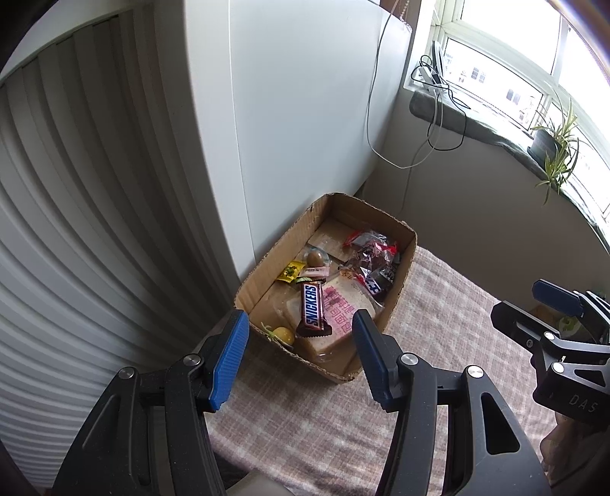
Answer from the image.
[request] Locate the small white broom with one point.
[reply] The camera can't see the small white broom from here.
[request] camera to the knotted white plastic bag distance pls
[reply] No knotted white plastic bag in view, so I can't say.
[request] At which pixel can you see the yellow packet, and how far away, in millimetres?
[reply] column 291, row 272, 348 mm
